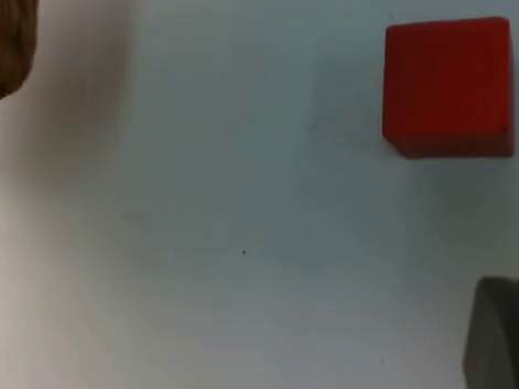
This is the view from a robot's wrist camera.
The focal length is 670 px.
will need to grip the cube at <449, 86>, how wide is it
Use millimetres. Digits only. 51
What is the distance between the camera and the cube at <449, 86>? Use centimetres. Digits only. 27.6
